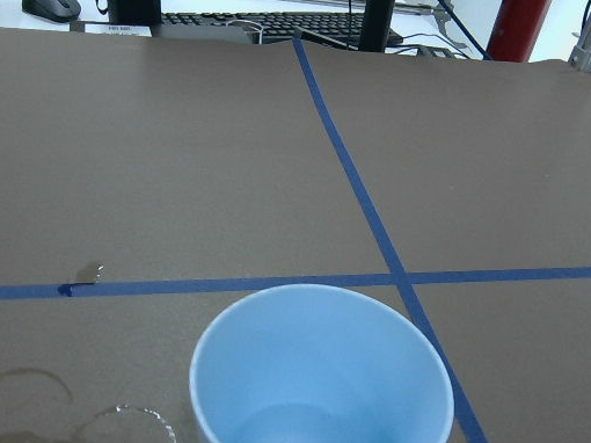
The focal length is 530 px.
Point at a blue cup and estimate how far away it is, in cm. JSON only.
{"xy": [323, 398], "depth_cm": 21.2}
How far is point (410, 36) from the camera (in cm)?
101.6
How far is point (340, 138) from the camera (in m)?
0.456
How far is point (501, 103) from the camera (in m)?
0.569
